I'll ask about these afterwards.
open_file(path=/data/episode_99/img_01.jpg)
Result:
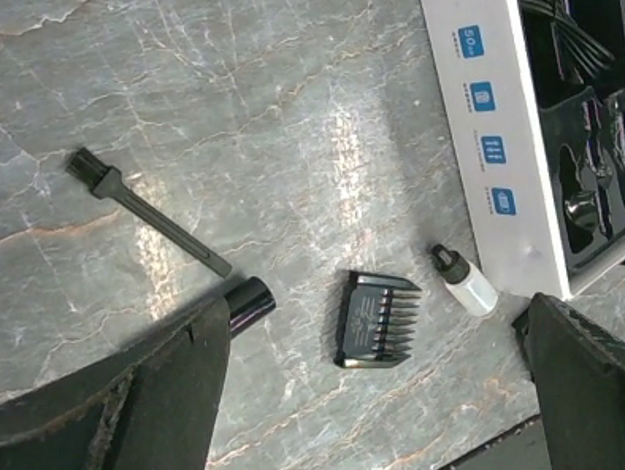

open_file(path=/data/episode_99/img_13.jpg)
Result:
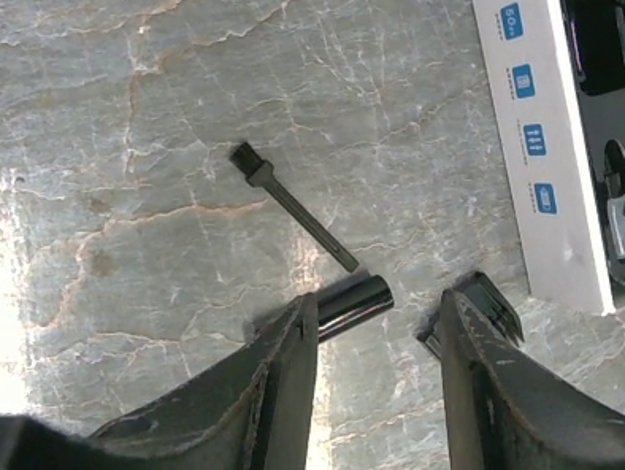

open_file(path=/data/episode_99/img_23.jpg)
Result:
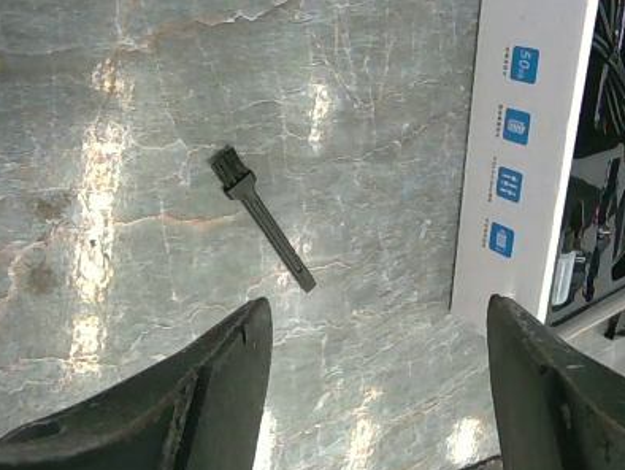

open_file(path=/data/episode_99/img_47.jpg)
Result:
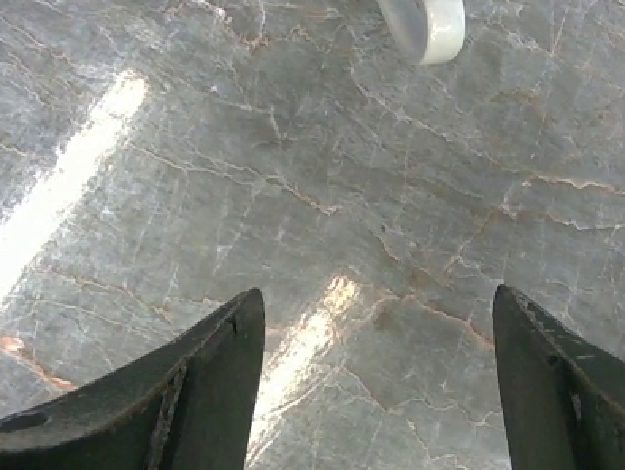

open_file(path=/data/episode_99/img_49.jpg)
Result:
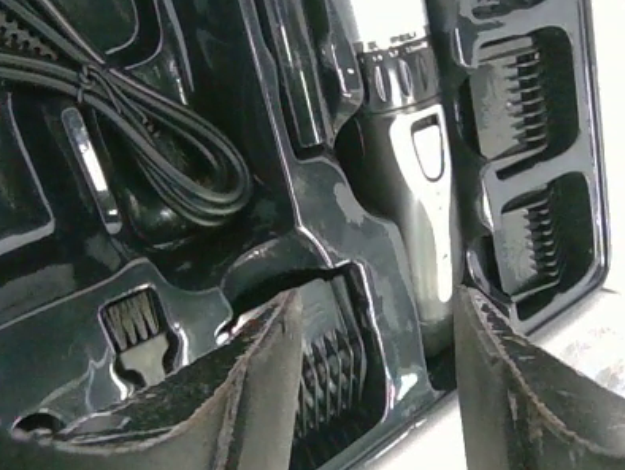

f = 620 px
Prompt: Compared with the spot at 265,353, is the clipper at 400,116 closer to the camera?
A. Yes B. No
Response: B

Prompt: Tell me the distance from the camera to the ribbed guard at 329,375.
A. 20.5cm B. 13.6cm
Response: A

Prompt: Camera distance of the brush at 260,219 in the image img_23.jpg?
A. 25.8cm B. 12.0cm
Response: A

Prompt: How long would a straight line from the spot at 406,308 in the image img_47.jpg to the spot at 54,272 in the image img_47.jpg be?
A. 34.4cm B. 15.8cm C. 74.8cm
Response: B

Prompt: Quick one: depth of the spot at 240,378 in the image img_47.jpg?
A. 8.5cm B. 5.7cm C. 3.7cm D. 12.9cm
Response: D

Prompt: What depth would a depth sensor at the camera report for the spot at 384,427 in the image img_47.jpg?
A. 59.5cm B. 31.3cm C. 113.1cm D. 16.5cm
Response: B

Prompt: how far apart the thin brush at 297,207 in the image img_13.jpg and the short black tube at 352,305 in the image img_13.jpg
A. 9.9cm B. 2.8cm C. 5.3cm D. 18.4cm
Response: C

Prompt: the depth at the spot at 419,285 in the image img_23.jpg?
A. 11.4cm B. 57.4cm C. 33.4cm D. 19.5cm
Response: C

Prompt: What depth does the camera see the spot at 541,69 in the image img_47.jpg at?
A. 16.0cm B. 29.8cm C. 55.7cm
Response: B

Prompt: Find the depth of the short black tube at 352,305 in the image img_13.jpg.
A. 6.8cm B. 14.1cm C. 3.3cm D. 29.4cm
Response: D

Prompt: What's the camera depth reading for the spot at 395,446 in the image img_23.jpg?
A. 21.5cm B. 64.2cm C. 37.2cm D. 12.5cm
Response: C

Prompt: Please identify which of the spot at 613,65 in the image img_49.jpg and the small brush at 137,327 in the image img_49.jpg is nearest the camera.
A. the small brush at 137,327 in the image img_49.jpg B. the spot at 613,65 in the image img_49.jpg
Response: A

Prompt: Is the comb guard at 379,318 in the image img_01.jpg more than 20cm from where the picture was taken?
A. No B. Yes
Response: B

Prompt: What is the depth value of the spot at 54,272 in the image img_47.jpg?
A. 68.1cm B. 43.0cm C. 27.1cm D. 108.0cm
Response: C

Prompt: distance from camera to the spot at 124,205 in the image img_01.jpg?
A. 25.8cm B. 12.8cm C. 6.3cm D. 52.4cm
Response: A

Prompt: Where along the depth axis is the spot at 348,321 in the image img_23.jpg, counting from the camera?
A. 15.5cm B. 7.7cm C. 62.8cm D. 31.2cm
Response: D

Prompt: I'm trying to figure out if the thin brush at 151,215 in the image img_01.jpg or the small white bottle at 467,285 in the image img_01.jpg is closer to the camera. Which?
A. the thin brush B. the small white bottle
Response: A

